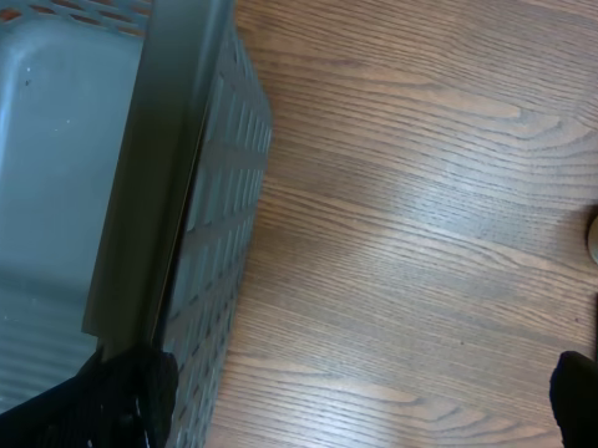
Question: how far forward along the gripper's pointing direction is the grey plastic basket at [60, 101] relative to the finger tips
Give it in cm. Tell me briefly.
Answer: 29 cm in the pointing direction.

Question: In the hand cam, gripper up or down to aim squarely at the grey plastic basket at [60, 101]? Tell me briefly.
Answer: Camera frame says up.

Question: lateral offset of the grey plastic basket at [60, 101] from the end effector's fingertips. Give it in cm. Reply in plain English.
Answer: 26 cm left to line up with the grey plastic basket at [60, 101].

